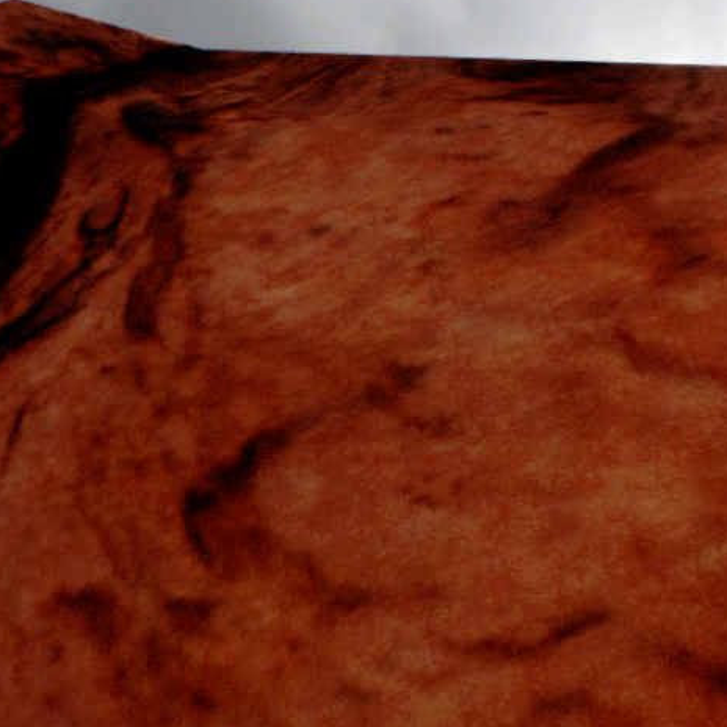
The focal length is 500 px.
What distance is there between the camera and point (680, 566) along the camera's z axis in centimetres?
181

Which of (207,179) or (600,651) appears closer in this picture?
(600,651)

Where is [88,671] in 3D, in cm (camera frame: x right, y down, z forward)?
(-136, 153, 242)

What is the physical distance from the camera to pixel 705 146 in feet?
9.78

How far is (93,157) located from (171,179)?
1187mm

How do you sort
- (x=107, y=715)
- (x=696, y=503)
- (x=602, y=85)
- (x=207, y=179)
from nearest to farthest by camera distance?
(x=696, y=503)
(x=107, y=715)
(x=602, y=85)
(x=207, y=179)

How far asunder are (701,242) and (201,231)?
125 inches

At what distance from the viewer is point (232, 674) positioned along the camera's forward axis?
2.11 metres

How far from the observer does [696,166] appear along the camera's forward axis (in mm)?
2911

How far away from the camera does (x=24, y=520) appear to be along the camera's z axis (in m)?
3.13

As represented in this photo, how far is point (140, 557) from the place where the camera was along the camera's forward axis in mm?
2622

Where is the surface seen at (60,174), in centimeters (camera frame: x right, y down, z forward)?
(-283, -174, 500)

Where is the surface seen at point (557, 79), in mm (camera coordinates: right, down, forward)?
(1441, -2088, 3845)

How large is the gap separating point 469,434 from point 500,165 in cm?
194

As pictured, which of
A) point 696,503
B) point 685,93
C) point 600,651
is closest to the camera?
point 600,651

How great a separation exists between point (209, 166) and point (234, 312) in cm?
162

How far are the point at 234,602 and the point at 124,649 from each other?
2.14 feet

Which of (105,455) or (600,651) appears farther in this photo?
(105,455)

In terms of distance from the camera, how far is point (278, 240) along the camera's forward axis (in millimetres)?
3471

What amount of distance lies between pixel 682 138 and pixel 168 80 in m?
4.63

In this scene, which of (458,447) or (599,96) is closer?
(458,447)

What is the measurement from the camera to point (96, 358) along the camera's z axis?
11.8 feet

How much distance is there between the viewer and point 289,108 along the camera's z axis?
443cm
